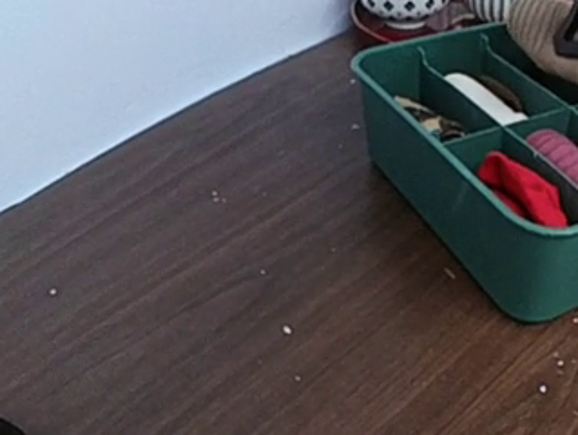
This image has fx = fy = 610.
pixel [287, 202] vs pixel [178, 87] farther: Pixel [178, 87]
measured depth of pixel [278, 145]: 51.3 centimetres
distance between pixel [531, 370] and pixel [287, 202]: 21.8 centimetres
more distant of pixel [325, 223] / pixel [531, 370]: Pixel [325, 223]
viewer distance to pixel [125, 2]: 51.8 centimetres
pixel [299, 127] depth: 53.1 centimetres
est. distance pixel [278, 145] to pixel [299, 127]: 3.1 centimetres
